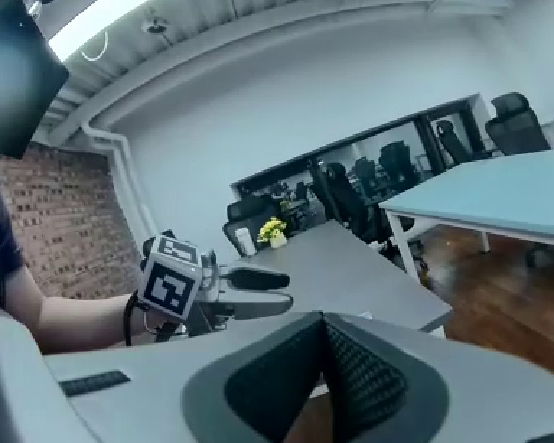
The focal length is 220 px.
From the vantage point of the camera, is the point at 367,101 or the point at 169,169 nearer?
the point at 367,101

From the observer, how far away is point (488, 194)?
1.885 ft

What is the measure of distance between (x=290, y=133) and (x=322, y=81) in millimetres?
707

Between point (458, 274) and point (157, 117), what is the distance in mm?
3285

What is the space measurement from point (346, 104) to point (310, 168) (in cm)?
83.7

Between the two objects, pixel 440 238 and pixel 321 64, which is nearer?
pixel 440 238

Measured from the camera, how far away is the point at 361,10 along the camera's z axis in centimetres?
140.7

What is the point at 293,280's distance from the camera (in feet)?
2.576

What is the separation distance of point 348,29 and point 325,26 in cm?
75.8

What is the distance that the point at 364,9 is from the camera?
1396mm

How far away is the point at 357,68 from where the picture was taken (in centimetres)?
199.8

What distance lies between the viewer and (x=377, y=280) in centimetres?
51.9

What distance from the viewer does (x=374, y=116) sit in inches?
80.94

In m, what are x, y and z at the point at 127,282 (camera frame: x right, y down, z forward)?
(-1.557, 0.636, 2.098)

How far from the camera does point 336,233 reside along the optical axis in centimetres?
110.4

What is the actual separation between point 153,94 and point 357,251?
215.6 centimetres

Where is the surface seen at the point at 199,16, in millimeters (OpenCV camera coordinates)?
(-839, -1896, 1555)

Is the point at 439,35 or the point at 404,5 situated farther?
the point at 439,35

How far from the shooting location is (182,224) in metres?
2.386

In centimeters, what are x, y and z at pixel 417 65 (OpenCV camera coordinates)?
(166.9, -193.8, 190.5)

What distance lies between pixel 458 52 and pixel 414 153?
66.15 inches
